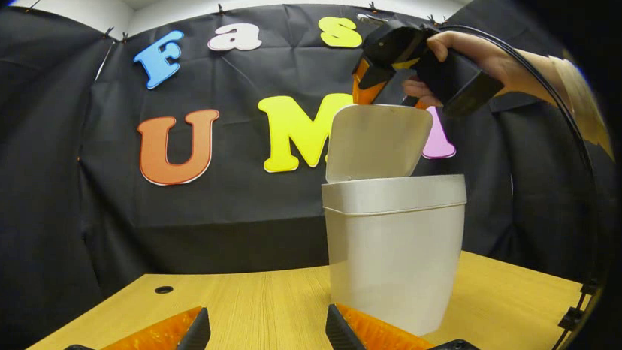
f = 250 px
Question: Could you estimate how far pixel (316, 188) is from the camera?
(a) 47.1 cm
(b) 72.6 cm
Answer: (b)

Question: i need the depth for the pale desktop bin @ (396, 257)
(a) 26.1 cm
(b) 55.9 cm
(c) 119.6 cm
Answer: (a)

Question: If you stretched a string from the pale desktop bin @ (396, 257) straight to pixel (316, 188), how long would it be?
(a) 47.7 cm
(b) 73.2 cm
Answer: (a)

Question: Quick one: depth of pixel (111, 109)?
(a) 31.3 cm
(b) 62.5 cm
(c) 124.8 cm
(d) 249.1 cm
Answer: (b)

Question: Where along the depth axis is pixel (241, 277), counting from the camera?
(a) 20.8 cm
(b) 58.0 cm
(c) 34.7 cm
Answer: (b)

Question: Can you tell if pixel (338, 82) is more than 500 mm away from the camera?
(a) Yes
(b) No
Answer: (a)

